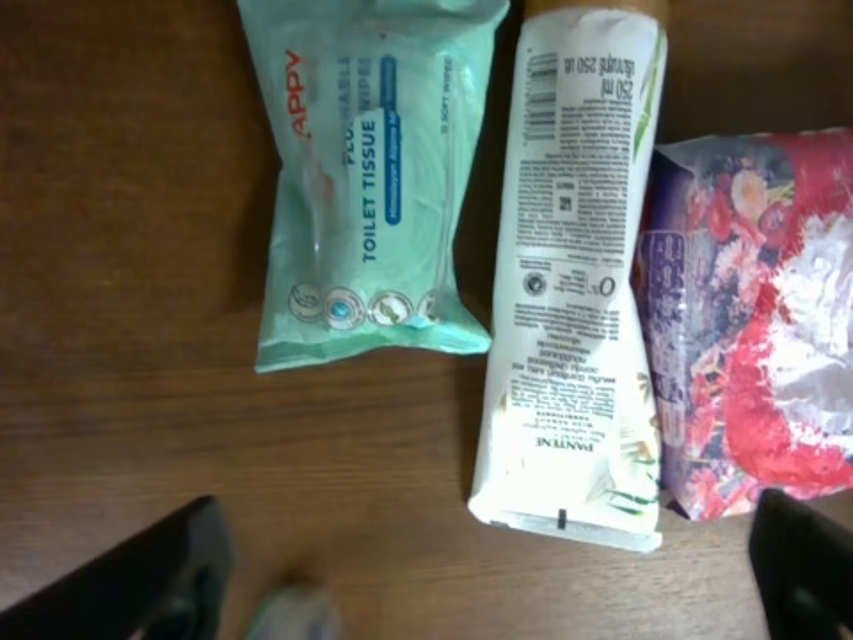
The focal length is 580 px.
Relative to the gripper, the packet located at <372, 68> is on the left.
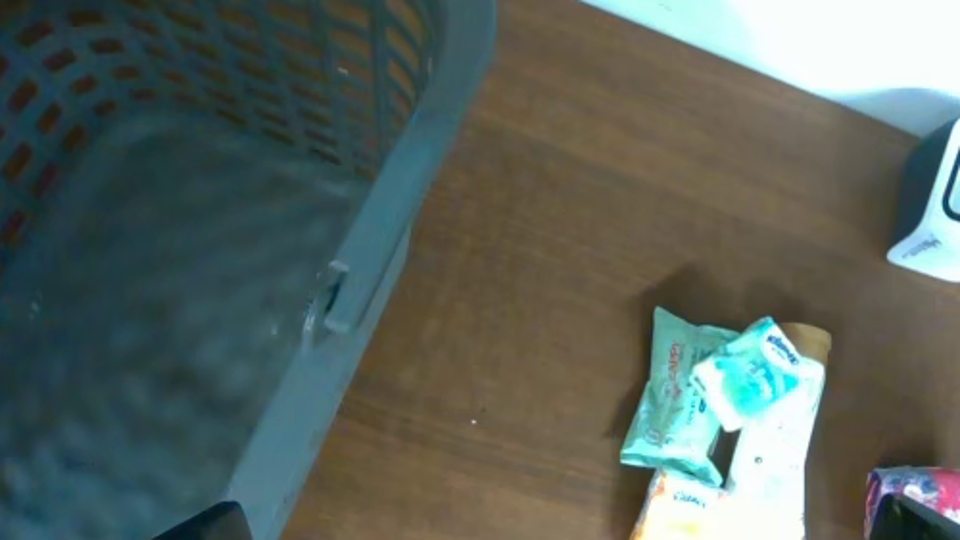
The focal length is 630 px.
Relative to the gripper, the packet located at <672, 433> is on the right.
